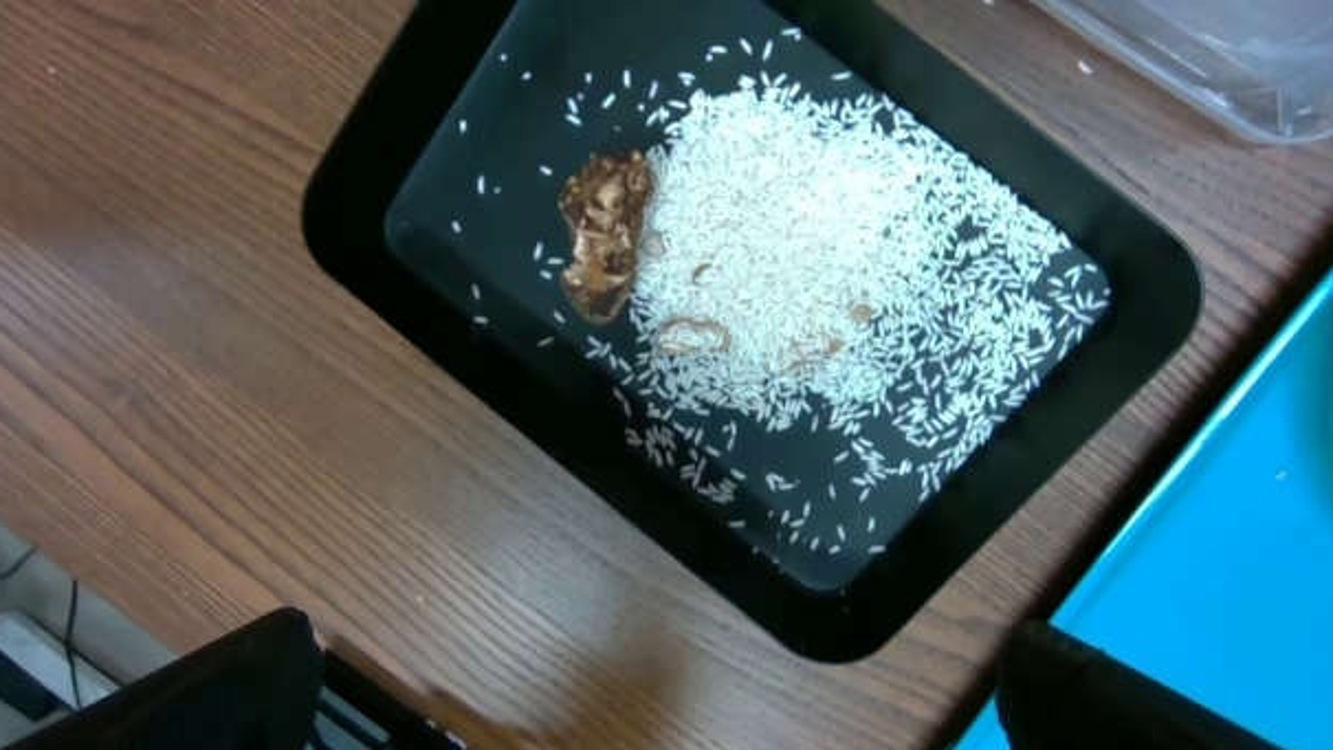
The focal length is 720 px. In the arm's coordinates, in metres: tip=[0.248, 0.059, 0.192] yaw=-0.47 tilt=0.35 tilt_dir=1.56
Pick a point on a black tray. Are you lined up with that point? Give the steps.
Black tray: at (832, 608)
Spot straight below the gripper: (738, 412)
Error right in the image ≈ 0.039 m
Error up in the image ≈ -0.078 m
Image right, in the arm's axes = (cos(yaw), sin(yaw)) = (cos(-0.47), sin(-0.47)) = (0.892, -0.453)
Image up, in the arm's axes = (-sin(yaw), cos(yaw)) = (0.453, 0.892)
Move = error right * image right + error up * image up = 0.039 * (0.892, -0.453) + (-0.078) * (0.453, 0.892) = (-0.001, -0.087) m
Target = tip + move = (0.248, 0.059) + (-0.001, -0.087) = (0.247, -0.028) m
Length of the move = sqrt((-0.001)^2 + (-0.087)^2) = 0.087 m
Lined up (within 0.02 m)? 0.087 >= 0.02, so no
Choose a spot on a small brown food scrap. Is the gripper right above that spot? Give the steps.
Small brown food scrap: at (608, 190)
Spot straight below the gripper: (738, 412)
Error right in the image ≈ -0.047 m
Error up in the image ≈ 0.083 m
Image right, in the arm's axes = (cos(yaw), sin(yaw)) = (cos(-0.47), sin(-0.47)) = (0.892, -0.453)
Image up, in the arm's axes = (-sin(yaw), cos(yaw)) = (0.453, 0.892)
Move = error right * image right + error up * image up = -0.047 * (0.892, -0.453) + 0.083 * (0.453, 0.892) = (-0.004, 0.095) m
Target = tip + move = (0.248, 0.059) + (-0.004, 0.095) = (0.244, 0.154) m
Length of the move = sqrt((-0.004)^2 + 0.095^2) = 0.095 m
Lined up (within 0.02 m)? 0.095 >= 0.02, so no
